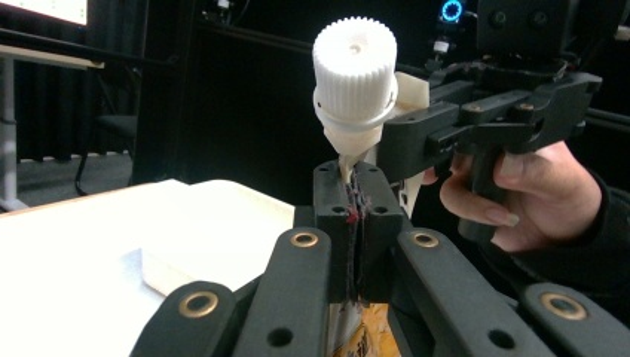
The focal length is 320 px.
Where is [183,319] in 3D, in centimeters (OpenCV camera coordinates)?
(-2.1, 2.2, 5.1)

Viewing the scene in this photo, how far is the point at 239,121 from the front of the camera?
45.95 inches

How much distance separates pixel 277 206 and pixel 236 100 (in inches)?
33.68

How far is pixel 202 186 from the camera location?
0.398 meters

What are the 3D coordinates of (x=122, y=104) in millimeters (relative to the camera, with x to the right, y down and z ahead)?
(-1359, -521, 2260)

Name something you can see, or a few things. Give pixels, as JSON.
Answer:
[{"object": "cap", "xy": [354, 57]}]

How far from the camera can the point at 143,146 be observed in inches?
54.84

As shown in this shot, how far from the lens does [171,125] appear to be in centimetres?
134.2

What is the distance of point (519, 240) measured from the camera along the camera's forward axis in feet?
0.712

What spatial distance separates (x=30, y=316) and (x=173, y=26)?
4.262 ft

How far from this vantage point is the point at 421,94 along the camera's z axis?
0.428ft

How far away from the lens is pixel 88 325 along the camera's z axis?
277mm

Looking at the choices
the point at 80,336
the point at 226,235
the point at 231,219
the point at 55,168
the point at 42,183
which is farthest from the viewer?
the point at 55,168

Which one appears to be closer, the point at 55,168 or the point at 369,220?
the point at 369,220

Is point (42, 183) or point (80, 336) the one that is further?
point (42, 183)

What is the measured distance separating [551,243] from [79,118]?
2.606m

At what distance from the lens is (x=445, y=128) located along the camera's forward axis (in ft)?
0.435

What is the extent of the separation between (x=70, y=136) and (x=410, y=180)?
8.405ft
